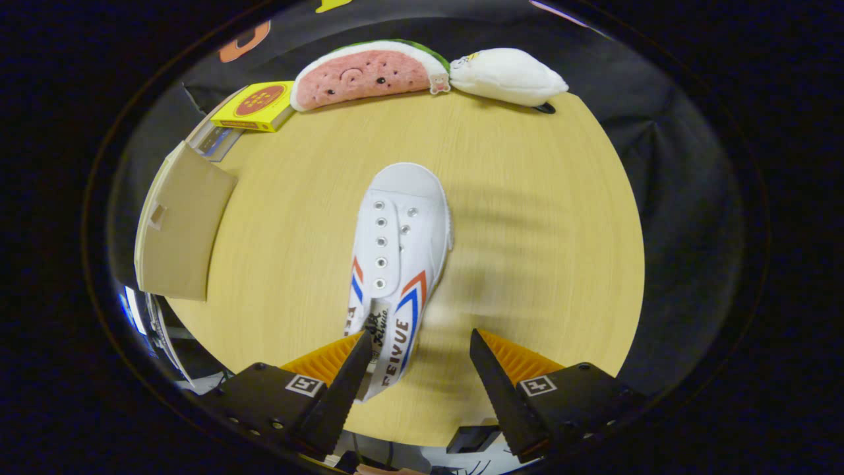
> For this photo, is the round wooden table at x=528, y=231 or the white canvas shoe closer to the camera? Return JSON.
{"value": "white canvas shoe"}
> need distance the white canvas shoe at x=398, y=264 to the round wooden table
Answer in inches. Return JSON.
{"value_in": 5.5}
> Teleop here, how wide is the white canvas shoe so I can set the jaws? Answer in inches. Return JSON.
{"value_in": 2.6}
